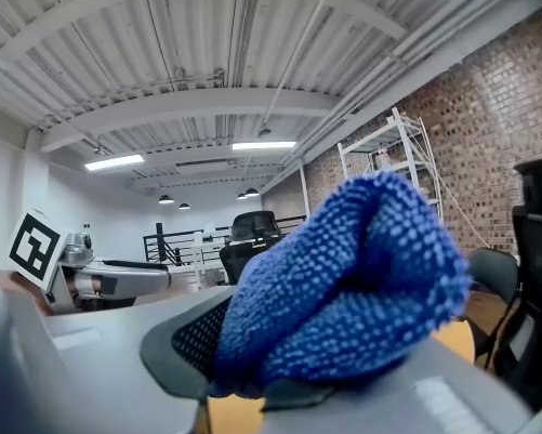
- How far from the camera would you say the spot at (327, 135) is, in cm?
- 309.8 cm
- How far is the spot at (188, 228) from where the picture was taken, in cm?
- 435.8 cm
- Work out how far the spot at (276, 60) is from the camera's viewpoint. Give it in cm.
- 147.9 cm
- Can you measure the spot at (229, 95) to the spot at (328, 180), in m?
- 2.538 m
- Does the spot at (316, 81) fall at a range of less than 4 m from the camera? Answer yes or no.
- yes
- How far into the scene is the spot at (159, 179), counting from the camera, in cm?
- 403.3 cm
